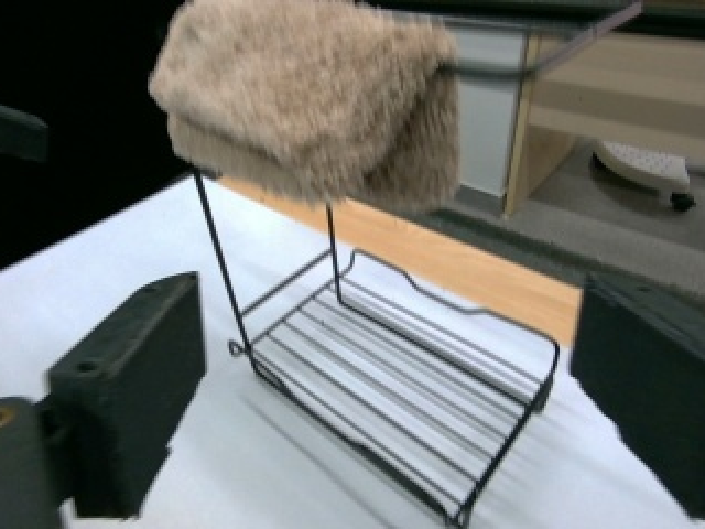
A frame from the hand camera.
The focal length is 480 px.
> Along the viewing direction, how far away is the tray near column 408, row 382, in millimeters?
Roughly 380mm from the viewpoint.
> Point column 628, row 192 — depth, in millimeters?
Point column 628, row 192 sits about 1670mm away.
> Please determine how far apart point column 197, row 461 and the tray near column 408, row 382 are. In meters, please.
The distance is about 0.167m.
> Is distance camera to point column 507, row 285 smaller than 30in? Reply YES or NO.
YES
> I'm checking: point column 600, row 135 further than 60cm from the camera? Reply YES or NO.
YES
